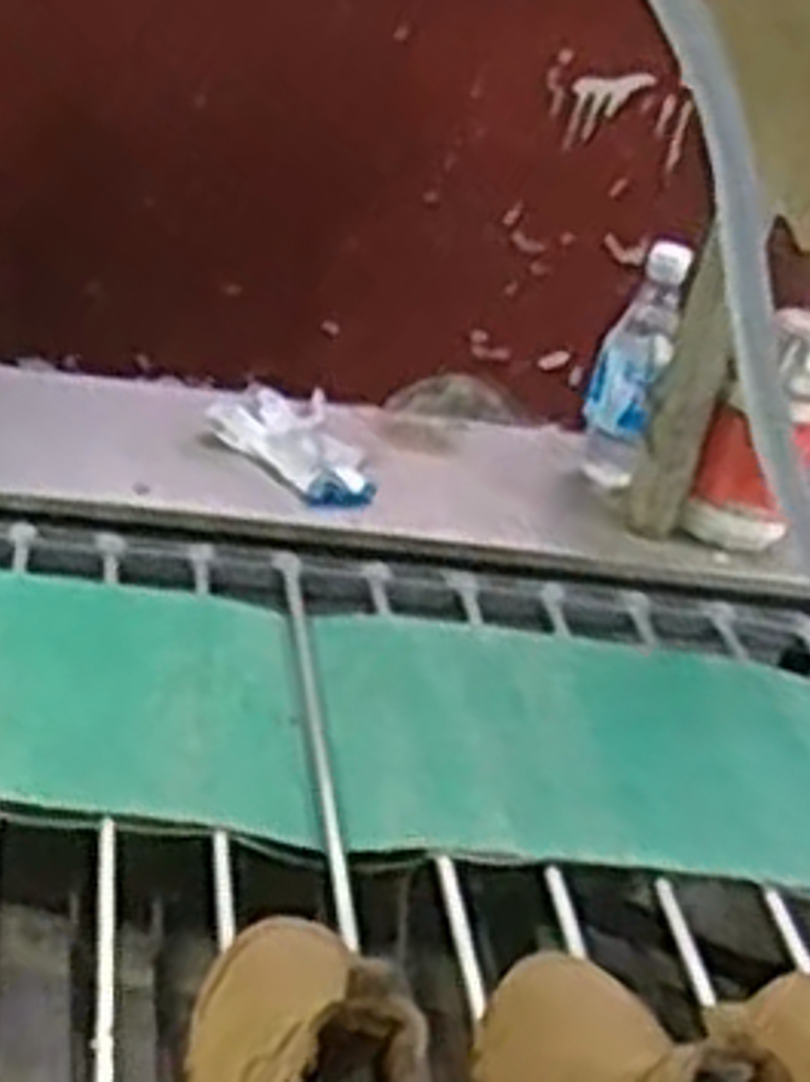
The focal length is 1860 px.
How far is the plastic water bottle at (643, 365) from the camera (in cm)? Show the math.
Edge pixels: (672, 241), (593, 484)
True size: about 21.8 cm
Apparent size = sqrt((672 - 593)^2 + (484 - 241)^2) = 256 px
Distance = focal length * true size / apparent size = 1860 * 21.8 / 256 = 158.4 cm
